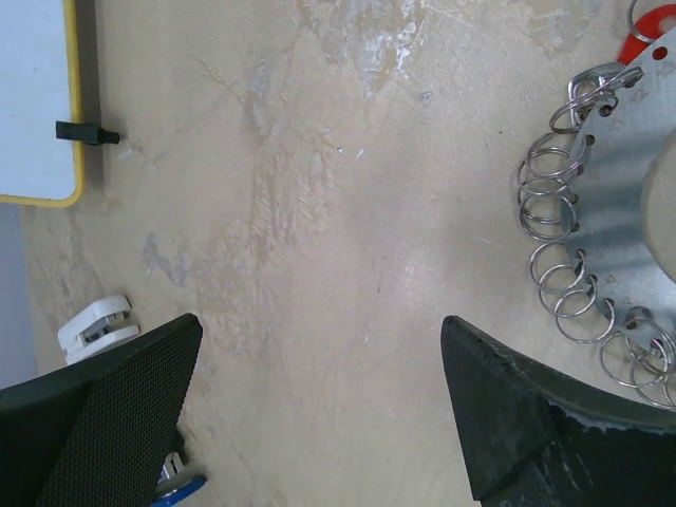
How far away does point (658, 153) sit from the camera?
0.502 ft

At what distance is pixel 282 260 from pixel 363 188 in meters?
0.075

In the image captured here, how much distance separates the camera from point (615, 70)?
0.508 feet

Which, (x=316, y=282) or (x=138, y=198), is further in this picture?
(x=138, y=198)

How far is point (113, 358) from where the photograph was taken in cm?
9.7

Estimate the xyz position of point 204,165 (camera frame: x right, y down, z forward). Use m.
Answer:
(-0.097, -0.064, 0.285)

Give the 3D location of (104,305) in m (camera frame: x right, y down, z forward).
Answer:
(-0.206, 0.042, 0.350)

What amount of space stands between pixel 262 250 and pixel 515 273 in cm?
15.7

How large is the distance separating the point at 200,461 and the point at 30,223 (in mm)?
321

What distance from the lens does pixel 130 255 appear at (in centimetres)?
35.4

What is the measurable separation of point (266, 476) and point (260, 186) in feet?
0.721

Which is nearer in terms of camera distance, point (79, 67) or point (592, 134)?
point (592, 134)

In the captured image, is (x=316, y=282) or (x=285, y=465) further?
(x=285, y=465)

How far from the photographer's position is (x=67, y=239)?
41.0 cm

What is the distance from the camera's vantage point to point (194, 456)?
0.360 metres

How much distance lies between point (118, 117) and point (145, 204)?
0.237 ft

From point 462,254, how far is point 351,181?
0.072m

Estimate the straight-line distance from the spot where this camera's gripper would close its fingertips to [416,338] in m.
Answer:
0.090

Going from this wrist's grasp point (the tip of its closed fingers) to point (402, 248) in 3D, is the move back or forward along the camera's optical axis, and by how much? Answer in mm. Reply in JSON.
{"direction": "forward", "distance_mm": 69}

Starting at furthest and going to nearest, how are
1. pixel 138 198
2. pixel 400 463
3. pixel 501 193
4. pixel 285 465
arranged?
pixel 138 198, pixel 285 465, pixel 400 463, pixel 501 193

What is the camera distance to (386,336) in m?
0.233

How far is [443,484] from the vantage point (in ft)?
0.757

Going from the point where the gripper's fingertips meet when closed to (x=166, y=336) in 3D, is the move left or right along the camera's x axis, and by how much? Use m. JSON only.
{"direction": "left", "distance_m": 0.043}

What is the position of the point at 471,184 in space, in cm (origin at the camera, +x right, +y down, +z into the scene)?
(6.0, -3.4, 19.2)

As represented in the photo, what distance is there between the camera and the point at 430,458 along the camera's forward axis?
23.2cm

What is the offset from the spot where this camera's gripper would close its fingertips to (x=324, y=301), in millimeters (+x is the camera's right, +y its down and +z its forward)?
(-3, 2, 103)

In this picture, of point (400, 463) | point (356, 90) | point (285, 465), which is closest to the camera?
point (356, 90)
